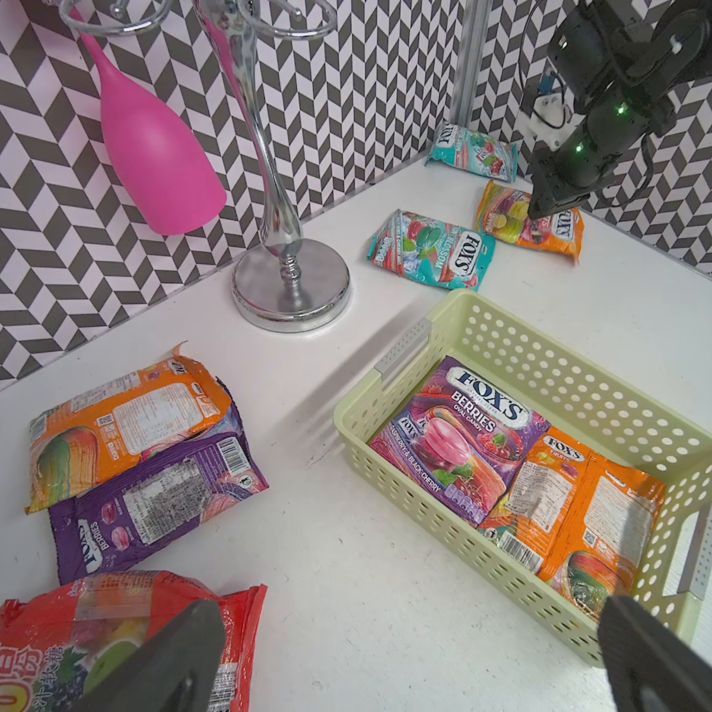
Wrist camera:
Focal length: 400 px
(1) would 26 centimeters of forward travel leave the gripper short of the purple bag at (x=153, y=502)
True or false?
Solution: False.
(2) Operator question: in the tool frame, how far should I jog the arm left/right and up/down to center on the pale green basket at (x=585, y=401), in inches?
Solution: You'd move 7.7 inches to the right and 4.4 inches down.
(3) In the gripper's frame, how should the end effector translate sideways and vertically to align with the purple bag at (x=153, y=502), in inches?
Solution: The in-plane displacement from the gripper axis to the purple bag at (x=153, y=502) amounts to 7.9 inches to the left and 6.1 inches down.
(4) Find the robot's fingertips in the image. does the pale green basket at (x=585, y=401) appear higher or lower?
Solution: The pale green basket at (x=585, y=401) is higher in the image.
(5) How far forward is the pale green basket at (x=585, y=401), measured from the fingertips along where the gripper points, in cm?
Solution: 28.7 centimeters ahead.
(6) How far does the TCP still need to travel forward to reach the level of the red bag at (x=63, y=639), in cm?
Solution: 9.7 centimeters or so.
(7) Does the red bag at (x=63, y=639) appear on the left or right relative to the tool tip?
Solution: The red bag at (x=63, y=639)? left.
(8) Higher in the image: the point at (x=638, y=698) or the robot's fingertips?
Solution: In the image, the robot's fingertips appear higher than the point at (x=638, y=698).
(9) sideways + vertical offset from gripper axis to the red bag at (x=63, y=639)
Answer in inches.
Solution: To center the red bag at (x=63, y=639) on the tool axis, the gripper moves 8.4 inches to the left and 6.6 inches down.
